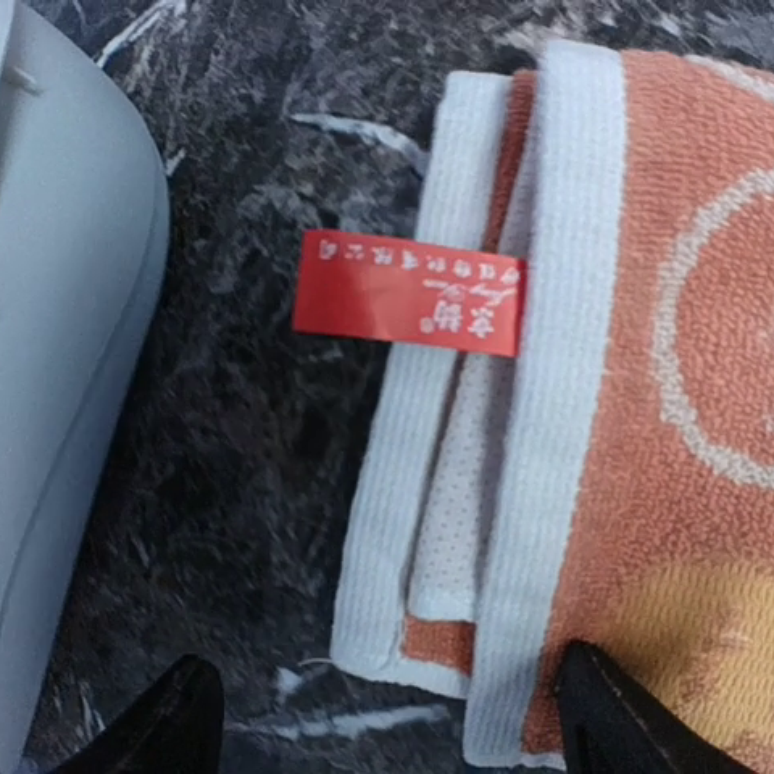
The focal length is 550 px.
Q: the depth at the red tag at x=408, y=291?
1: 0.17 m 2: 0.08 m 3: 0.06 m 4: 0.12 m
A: 2
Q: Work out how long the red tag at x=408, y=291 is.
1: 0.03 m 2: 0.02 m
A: 1
